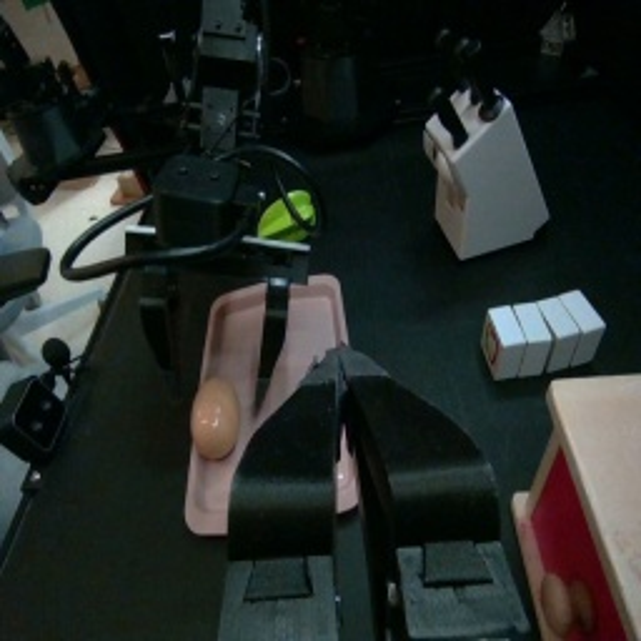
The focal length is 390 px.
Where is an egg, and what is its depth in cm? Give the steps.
Position in the image: (219, 416)
Opposite edges: (191, 419), (239, 419)
Apparent size = 239 - 191 = 48 px
Actual size: about 3.8 cm
Distance from the camera = focal length * actual size / apparent size = 390 * 3.8 / 48 = 30.9 cm
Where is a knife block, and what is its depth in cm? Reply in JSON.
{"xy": [484, 171], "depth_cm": 38.7}
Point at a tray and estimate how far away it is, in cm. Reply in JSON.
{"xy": [214, 494], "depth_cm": 32.1}
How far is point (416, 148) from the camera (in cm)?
61.5
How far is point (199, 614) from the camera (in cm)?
27.7
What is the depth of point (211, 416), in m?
0.32
